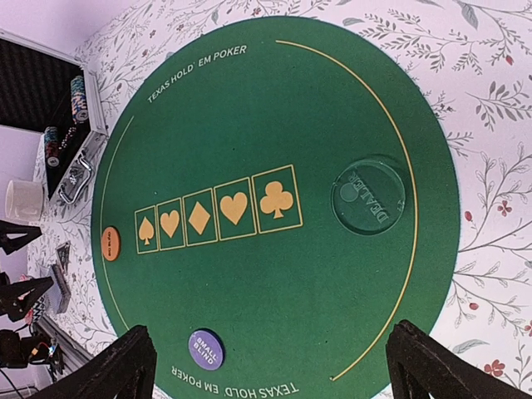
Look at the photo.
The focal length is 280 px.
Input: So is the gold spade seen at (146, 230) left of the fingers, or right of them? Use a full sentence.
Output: To bring the tool in line with the gold spade seen at (146, 230), nudge it left.
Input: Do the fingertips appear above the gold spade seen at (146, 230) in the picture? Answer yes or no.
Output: No.
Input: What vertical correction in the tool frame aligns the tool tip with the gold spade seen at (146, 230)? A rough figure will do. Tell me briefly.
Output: You'd move 9 cm down.
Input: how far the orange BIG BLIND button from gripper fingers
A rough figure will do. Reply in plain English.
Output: Straight-line range from the fingertips to the orange BIG BLIND button: 35 cm.
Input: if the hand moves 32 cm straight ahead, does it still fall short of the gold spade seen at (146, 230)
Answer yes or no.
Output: No
